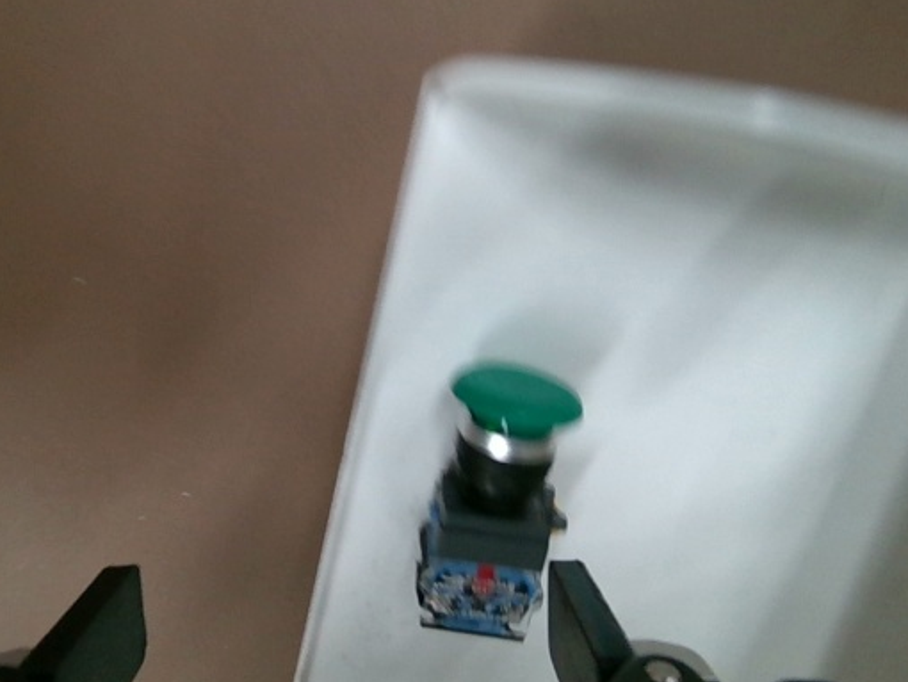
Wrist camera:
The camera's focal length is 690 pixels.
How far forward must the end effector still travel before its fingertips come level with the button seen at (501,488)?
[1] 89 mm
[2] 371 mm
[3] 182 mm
[1]
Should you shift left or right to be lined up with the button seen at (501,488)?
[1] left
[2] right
[2]
